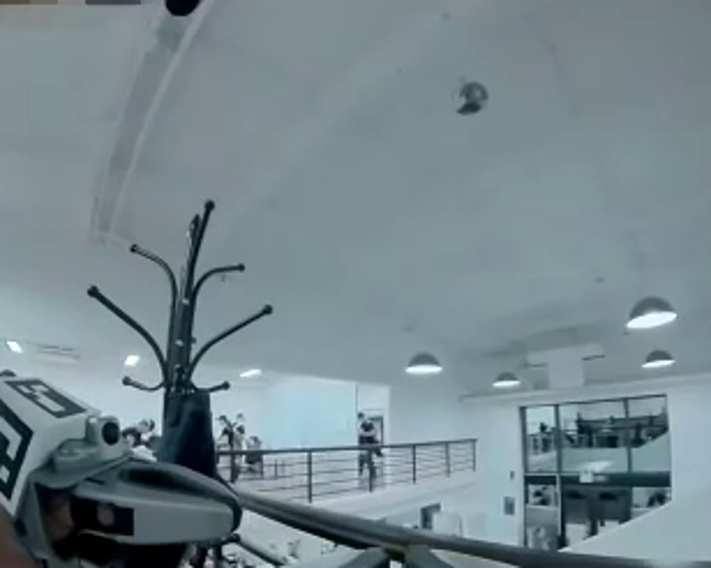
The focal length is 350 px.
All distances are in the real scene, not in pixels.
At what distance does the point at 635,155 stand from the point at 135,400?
6748 millimetres

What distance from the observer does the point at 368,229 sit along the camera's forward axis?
13.594ft

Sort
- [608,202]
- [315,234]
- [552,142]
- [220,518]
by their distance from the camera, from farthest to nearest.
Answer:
1. [315,234]
2. [608,202]
3. [552,142]
4. [220,518]

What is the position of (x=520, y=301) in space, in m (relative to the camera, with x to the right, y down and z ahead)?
(2.493, 0.185, 4.966)

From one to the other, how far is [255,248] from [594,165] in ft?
12.724

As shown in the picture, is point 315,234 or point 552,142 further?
point 315,234

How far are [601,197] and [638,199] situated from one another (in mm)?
430

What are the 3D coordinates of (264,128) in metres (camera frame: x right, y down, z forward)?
(-0.768, -1.327, 2.951)

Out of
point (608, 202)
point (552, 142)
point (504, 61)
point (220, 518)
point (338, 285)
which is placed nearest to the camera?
point (220, 518)

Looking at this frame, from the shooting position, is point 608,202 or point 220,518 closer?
point 220,518

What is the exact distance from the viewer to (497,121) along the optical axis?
8.948 feet

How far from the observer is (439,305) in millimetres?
5382

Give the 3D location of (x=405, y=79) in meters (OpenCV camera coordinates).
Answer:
(0.330, -1.520, 2.502)

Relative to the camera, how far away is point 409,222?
3.967 metres

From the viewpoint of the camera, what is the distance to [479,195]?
11.426 feet

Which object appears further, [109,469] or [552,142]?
[552,142]

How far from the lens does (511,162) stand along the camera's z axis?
307.5 cm

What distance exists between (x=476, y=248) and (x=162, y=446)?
4136mm

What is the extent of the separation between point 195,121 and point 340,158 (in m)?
1.274

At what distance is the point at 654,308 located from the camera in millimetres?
2812

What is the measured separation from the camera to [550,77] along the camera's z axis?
7.487 ft

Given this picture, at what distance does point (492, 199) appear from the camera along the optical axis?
3523mm

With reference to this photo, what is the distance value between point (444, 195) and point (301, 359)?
10.222 ft
